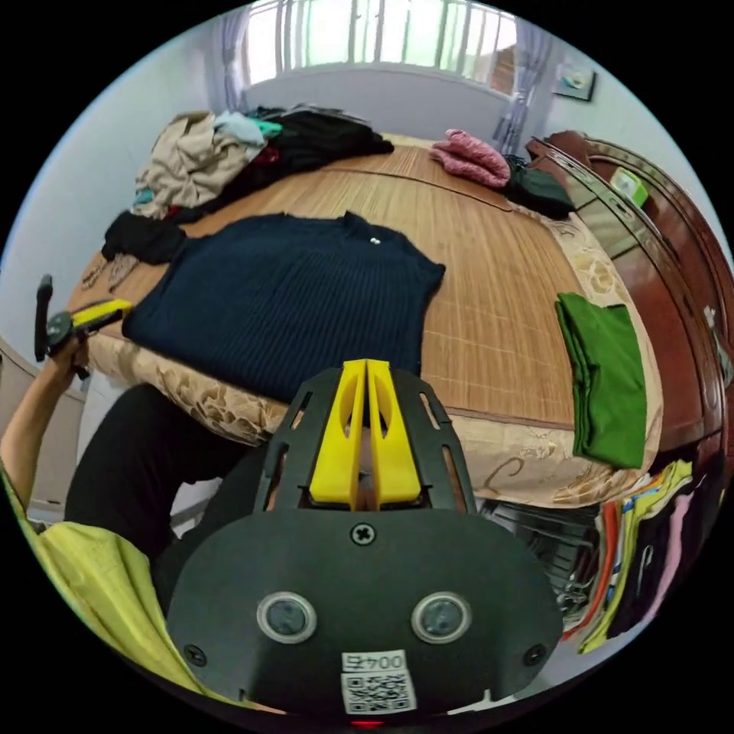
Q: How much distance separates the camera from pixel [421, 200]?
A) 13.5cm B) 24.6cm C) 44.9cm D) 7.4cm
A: C
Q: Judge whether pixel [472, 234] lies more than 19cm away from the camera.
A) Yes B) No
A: A
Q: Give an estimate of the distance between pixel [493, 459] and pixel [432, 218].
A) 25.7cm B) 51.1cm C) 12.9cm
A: B
